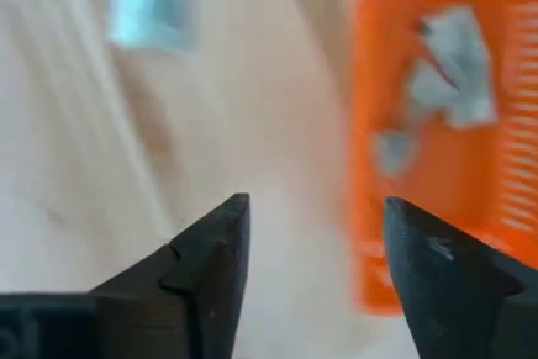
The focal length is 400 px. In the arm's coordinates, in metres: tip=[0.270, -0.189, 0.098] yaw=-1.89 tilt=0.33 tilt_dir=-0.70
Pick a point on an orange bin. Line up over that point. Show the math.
Orange bin: at (512, 177)
Going straight down, the gripper lands at: (282, 176)
Gap right in the image ≈ 0.123 m
Gap up in the image ≈ -0.002 m
Image right, in the arm's axes = (cos(yaw), sin(yaw)) = (cos(-1.89), sin(-1.89)) = (-0.314, -0.949)
Image up, in the arm's axes = (-sin(yaw), cos(yaw)) = (0.949, -0.314)
Move = gap right · image right + gap up · image up = 0.123 · (-0.314, -0.949) + (-0.002) · (0.949, -0.314) = (-0.041, -0.116) m
New position = tip + move = (0.270, -0.189) + (-0.041, -0.116) = (0.229, -0.305) m
Length of the move = √((-0.041)² + (-0.116)²) = 0.123 m
Lined up before the move (within 0.02 m)? 0.123 ≥ 0.02, so no
